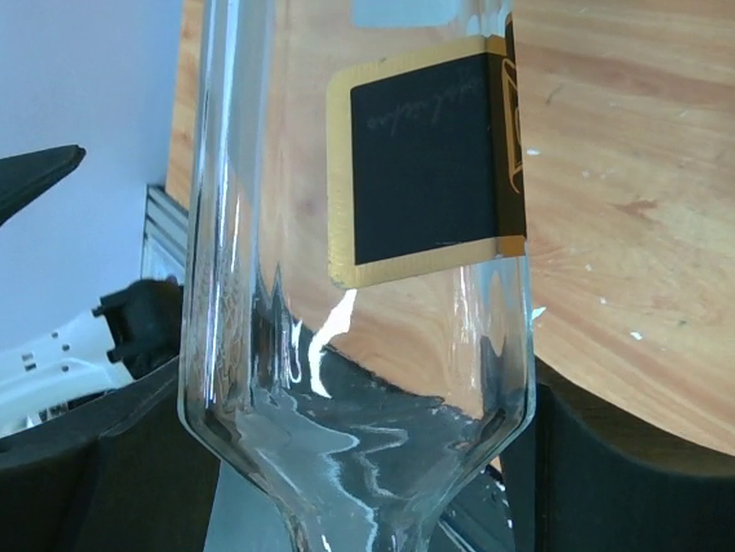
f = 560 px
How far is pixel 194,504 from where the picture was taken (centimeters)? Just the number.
11.0
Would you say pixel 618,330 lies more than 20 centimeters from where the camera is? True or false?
True.
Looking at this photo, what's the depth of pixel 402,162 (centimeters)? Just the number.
8.8
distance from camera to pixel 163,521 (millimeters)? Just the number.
95
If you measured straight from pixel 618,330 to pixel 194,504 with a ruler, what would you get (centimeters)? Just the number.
27.0
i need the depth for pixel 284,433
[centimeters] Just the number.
9.2
